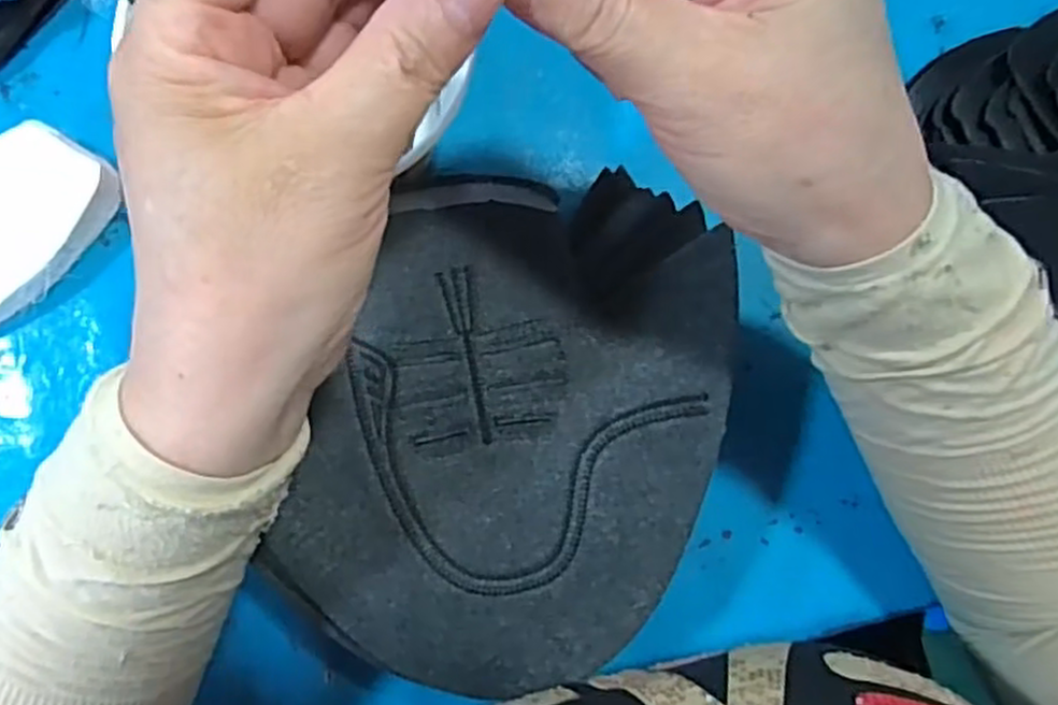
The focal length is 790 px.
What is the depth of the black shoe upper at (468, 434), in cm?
27.3
